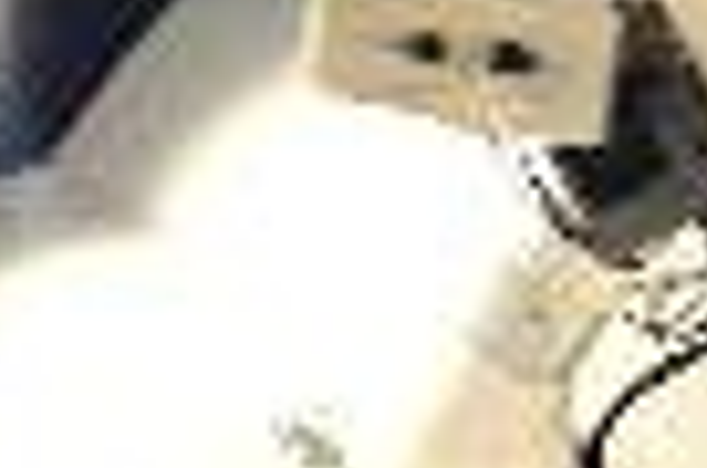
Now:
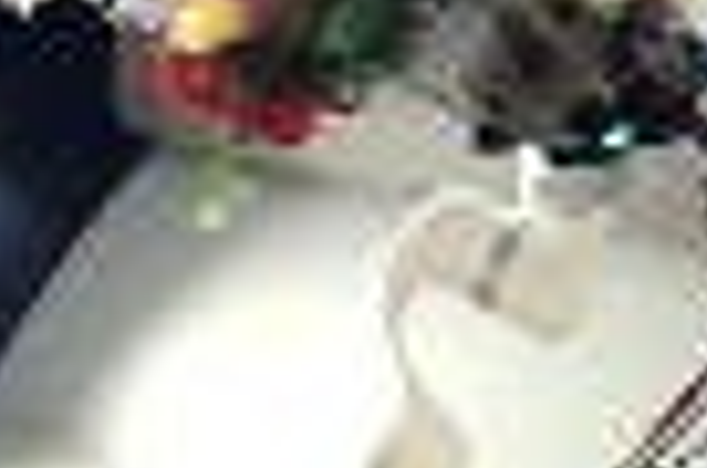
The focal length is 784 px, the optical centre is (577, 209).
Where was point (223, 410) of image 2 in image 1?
[297, 193]
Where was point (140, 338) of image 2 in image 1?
[220, 114]
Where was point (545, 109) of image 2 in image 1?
moved
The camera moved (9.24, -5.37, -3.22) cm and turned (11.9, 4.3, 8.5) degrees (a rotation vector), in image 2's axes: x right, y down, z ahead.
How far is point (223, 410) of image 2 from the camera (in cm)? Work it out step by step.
Match in image 1: (297, 193)
Lens distortion: too large to triangulate
Depth by eye ~ 230.3 cm
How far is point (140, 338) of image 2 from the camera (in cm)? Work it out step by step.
Match in image 1: (220, 114)
Lens distortion: too large to triangulate
Depth by eye ~ 251.5 cm
